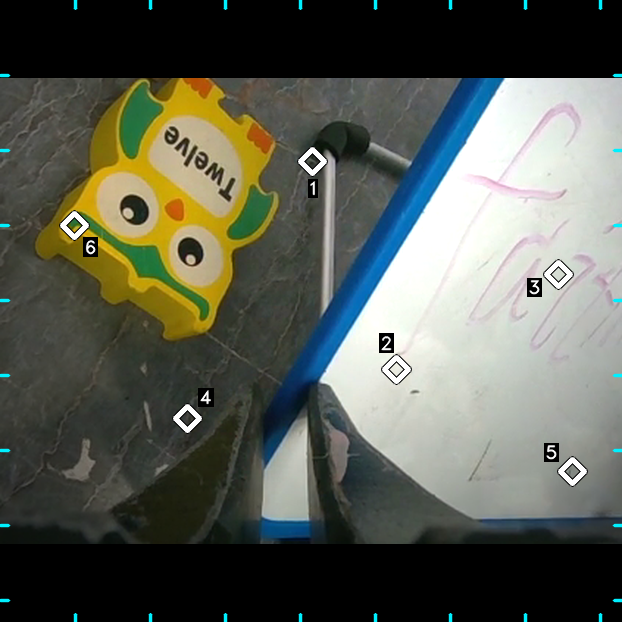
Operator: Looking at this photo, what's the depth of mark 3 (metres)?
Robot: 0.164
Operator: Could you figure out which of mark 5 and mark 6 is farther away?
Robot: mark 5
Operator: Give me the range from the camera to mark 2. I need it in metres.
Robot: 0.151
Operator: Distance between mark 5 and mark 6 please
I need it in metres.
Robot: 0.187
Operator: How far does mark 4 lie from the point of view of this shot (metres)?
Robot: 0.184
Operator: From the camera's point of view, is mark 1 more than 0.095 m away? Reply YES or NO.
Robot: YES.
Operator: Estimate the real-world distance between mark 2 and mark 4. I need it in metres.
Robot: 0.067
